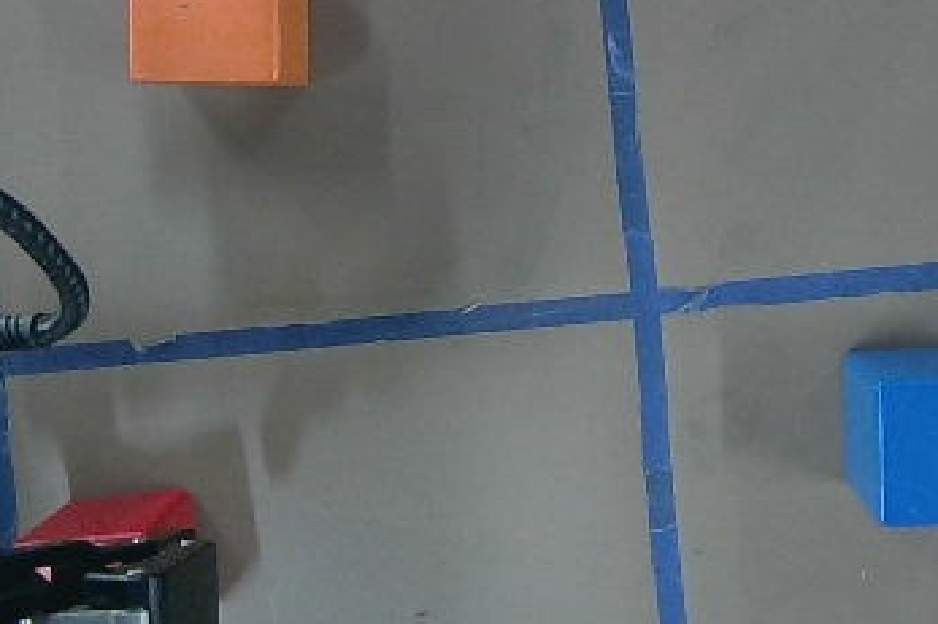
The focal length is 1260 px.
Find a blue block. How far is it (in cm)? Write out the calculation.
Location: (933, 414)
Edges: (936, 349), (936, 525)
Span in the image = 525 − 349 = 176 px
Physical span ≈ 6.0 cm
Depth = focal length × physical span / span in the image = 1260 × 6.0 / 176 = 43.0 cm
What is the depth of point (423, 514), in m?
0.47
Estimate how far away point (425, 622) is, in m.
0.47
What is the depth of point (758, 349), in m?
0.46
